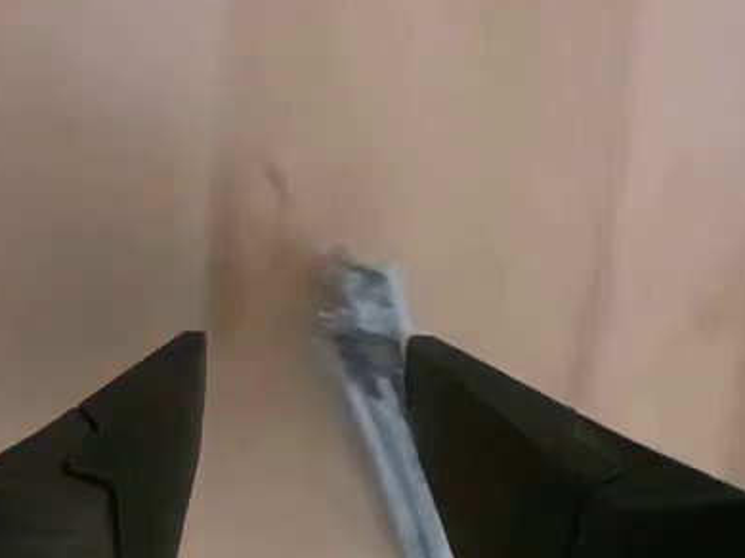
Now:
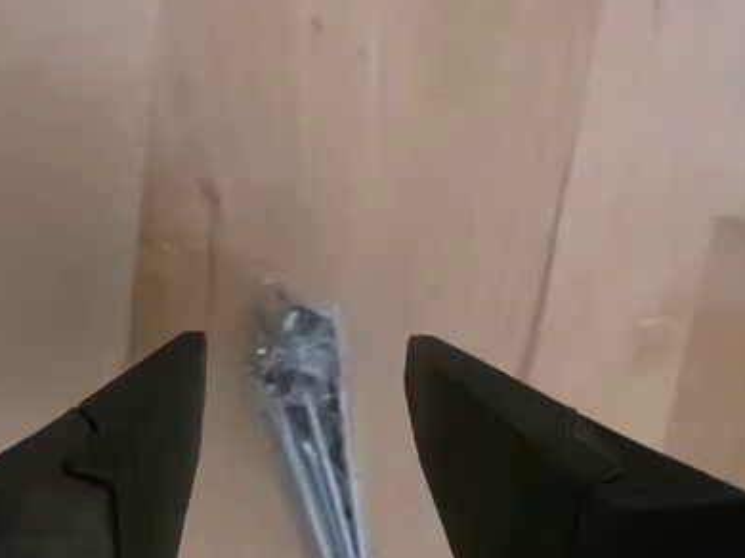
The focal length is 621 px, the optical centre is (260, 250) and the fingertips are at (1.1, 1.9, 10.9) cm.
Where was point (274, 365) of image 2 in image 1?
[336, 327]
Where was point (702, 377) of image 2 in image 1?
out of view
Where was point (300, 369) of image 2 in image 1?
[364, 329]
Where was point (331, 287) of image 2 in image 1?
[392, 251]
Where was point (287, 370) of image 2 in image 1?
[351, 331]
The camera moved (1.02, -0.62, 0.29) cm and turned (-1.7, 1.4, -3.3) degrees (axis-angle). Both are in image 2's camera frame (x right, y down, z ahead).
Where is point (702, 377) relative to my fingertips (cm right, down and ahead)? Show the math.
Same point in image 1: out of view, so can't triangulate
Depth ≈ 16.0 cm
Right of the camera = (x - centre x) · depth / focal length = (702 - 260) · 16.0 / 621 = 11.4 cm
Down from the camera = (y - centre y) · depth / focal length = (377 - 250) · 16.0 / 621 = 3.3 cm
From the fingertips = (right, down, depth) - fingertips = (11.4, 3.3, 16.0) - (1.1, 1.9, 10.9) = (10.3, 1.4, 5.1) cm
Would closing now pinch that exact spot? no
